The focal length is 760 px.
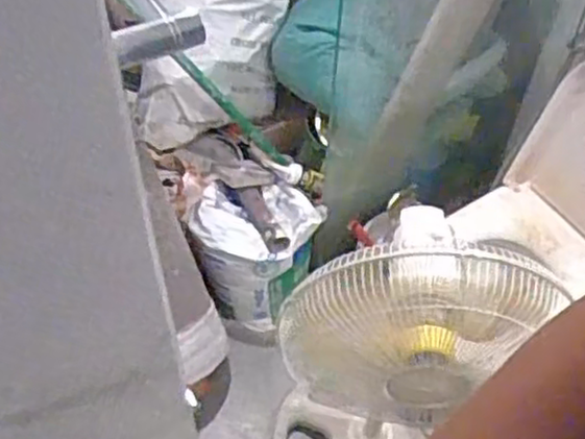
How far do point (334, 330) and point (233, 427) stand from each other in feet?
2.54

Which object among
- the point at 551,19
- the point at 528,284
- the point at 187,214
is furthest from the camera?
the point at 187,214

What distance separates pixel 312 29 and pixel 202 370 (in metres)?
0.79

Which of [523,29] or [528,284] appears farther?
[523,29]

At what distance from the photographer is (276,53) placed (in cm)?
177.0

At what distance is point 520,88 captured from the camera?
1.73 metres

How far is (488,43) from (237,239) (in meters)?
0.69

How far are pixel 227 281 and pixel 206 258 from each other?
0.264 feet

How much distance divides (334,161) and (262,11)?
1.248 ft

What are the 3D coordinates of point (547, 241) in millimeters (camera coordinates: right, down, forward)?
(521, 45, 1536)

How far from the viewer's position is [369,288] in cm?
99.1

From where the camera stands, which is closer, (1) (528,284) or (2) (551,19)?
(1) (528,284)

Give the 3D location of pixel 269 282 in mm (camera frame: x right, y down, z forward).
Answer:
(-53, 145, 1770)

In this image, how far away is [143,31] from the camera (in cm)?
36.3

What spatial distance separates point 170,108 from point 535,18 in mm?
813

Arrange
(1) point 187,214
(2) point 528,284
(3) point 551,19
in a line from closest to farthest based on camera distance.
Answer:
(2) point 528,284 → (3) point 551,19 → (1) point 187,214

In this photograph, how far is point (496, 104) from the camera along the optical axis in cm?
176.9

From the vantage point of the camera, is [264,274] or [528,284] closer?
[528,284]

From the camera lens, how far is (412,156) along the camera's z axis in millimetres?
1866

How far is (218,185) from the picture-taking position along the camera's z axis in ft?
5.75

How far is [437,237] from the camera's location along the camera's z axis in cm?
117.2

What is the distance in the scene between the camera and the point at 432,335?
41.71 inches

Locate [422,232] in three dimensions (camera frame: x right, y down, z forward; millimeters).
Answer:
(205, 20, 1189)
